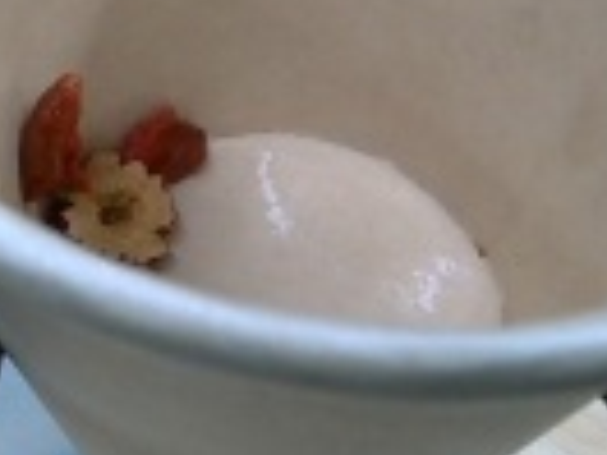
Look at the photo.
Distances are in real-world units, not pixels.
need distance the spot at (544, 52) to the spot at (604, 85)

Somewhere around 1.1 cm.

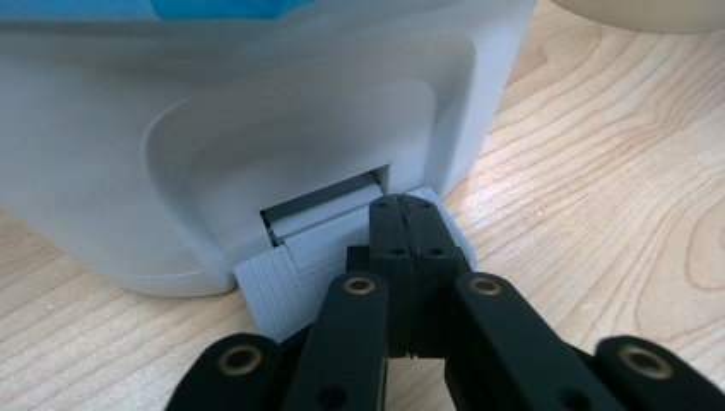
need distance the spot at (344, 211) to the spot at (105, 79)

Somewhere around 7.1 cm.

